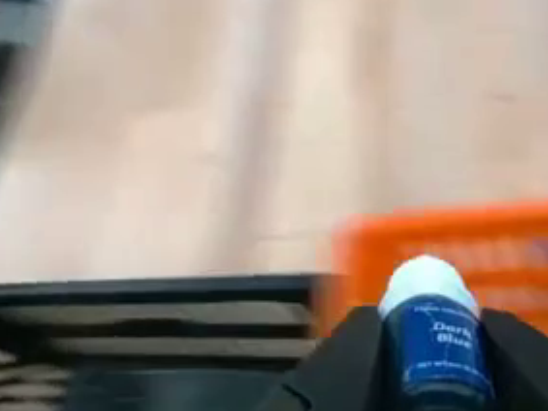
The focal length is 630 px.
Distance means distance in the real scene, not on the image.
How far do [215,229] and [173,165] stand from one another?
47 millimetres

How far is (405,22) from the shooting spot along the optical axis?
27.7 centimetres

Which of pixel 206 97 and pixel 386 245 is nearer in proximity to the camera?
pixel 386 245

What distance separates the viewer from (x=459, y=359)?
8.1 cm

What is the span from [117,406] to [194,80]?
0.520 feet

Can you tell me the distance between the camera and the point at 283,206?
10.23 inches

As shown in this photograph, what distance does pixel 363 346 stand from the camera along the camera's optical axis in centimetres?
8.7

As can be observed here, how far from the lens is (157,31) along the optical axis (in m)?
0.359

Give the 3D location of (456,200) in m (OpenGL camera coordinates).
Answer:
(0.066, 0.002, -0.223)

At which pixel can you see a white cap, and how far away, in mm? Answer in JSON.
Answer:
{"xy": [428, 284], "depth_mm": 102}

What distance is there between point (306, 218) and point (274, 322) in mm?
63

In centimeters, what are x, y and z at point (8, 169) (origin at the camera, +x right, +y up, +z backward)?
(-13.9, 1.9, -36.0)

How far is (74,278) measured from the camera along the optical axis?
29.6 cm

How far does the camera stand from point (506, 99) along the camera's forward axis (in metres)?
0.233

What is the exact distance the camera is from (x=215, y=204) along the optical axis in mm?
278

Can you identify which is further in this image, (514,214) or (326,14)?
(326,14)

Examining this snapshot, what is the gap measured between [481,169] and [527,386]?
6.34 inches

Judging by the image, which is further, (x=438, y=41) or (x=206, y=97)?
(x=206, y=97)
